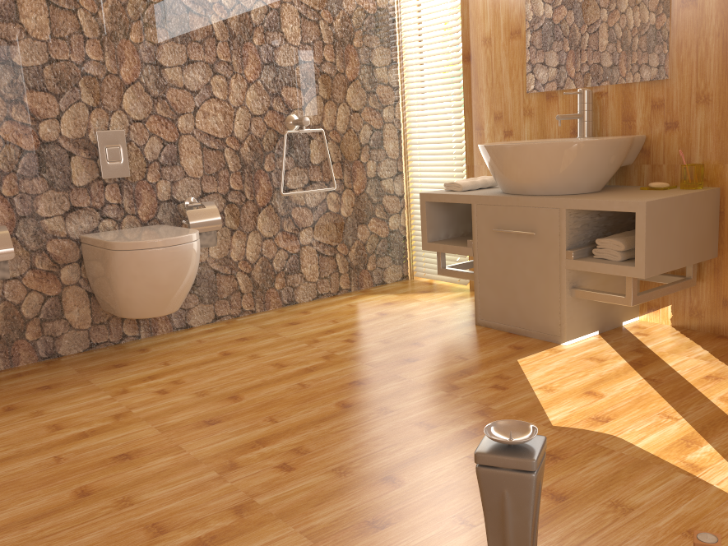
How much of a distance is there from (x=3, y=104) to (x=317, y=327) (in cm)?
157

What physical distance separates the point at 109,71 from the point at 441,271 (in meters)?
1.68

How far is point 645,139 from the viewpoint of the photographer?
296 centimetres

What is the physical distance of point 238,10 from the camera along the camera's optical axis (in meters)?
3.40

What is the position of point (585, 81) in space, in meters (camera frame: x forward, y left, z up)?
(3.14, -0.95, 0.82)

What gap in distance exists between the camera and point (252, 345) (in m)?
3.09

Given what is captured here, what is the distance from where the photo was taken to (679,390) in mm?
2297

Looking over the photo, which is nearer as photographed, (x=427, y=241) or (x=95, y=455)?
(x=95, y=455)

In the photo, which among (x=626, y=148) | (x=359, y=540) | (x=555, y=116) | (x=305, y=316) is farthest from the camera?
(x=305, y=316)

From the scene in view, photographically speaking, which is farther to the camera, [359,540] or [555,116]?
[555,116]

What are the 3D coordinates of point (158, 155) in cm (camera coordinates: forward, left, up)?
(324, 91, 52)

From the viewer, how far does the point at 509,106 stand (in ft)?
11.5

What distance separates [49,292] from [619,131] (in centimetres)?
246

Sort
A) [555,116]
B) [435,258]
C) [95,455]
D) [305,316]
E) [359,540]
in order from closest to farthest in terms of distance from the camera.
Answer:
[359,540]
[95,455]
[555,116]
[305,316]
[435,258]

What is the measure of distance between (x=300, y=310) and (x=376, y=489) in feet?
6.42

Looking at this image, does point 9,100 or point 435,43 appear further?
point 435,43

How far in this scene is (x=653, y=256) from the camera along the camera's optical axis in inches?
99.7

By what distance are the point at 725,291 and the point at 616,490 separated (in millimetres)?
1424

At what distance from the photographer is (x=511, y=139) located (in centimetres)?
352

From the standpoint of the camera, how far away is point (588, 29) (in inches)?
122

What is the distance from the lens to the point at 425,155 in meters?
3.99

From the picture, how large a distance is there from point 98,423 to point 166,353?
76 cm

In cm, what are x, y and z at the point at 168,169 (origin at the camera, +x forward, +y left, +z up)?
(327, 88, 46)
